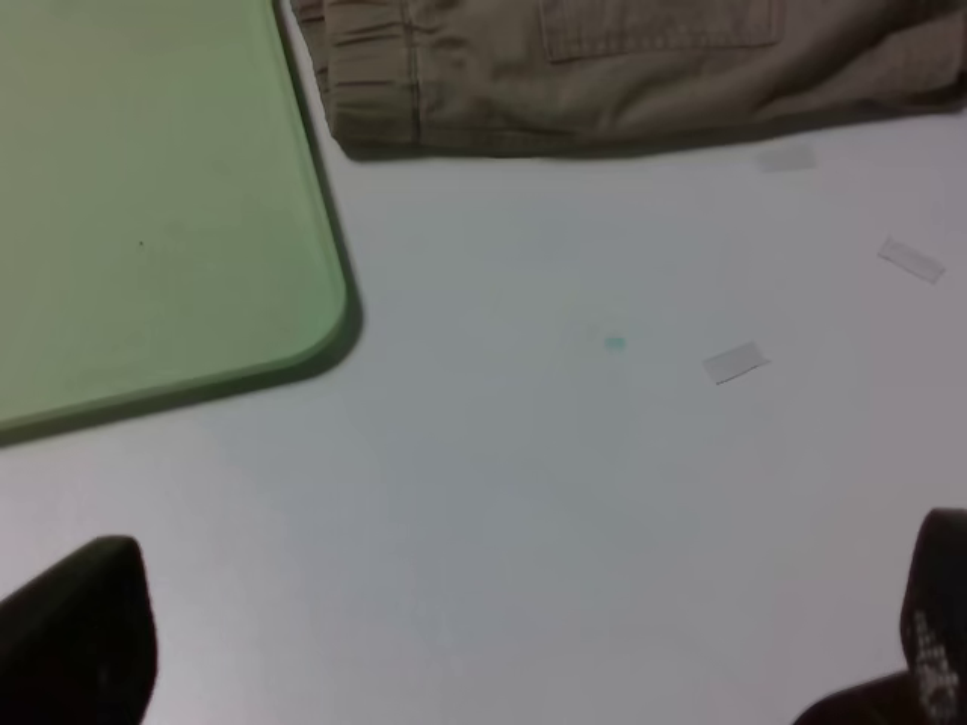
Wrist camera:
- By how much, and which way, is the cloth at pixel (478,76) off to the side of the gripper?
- 0.8 cm to the left
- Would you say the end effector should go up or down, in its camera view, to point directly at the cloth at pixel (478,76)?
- up
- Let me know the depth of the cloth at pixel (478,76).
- 43.7 cm
